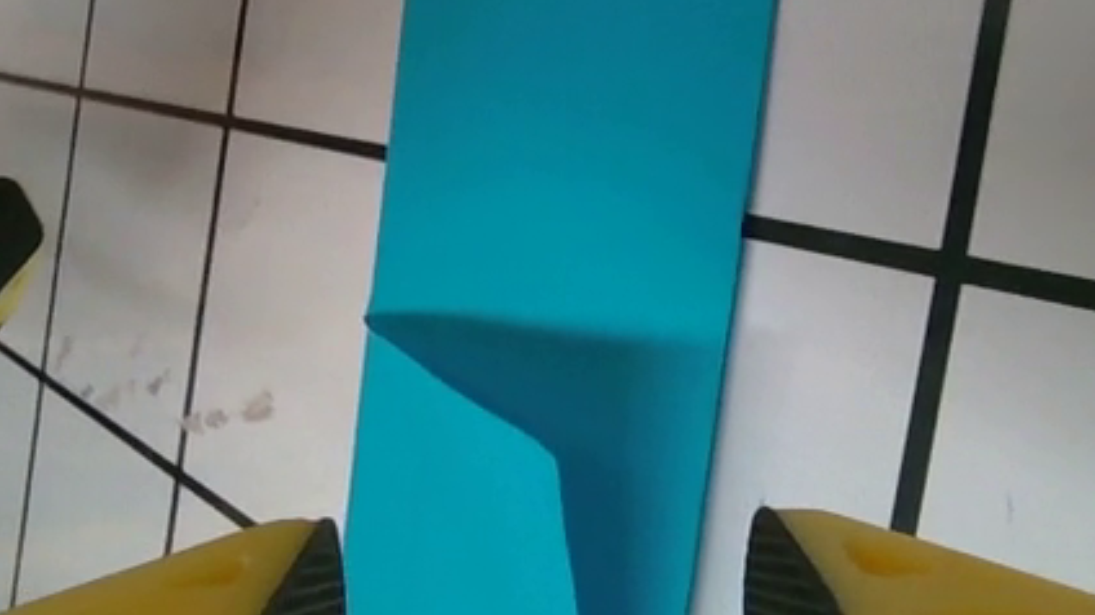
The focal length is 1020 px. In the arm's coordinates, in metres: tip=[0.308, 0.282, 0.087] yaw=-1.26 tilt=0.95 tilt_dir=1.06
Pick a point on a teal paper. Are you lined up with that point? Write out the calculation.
Teal paper: pixel (590, 130)
Going straight down, the gripper lands at: (902, 491)
Gap right in the image ≈ -0.053 m
Gap up in the image ≈ 0.062 m
Image right, in the arm's axes = (cos(yaw), sin(yaw)) = (cos(-1.26), sin(-1.26)) = (0.306, -0.952)
Image up, in the arm's axes = (-sin(yaw), cos(yaw)) = (0.952, 0.306)
Move = gap right · image right + gap up · image up = -0.053 · (0.306, -0.952) + 0.062 · (0.952, 0.306) = (0.043, 0.069) m
New position = tip + move = (0.308, 0.282) + (0.043, 0.069) = (0.351, 0.351) m
Length of the move = √(0.043² + 0.069²) = 0.081 m
Lined up (within 0.02 m)? 0.081 ≥ 0.02, so no
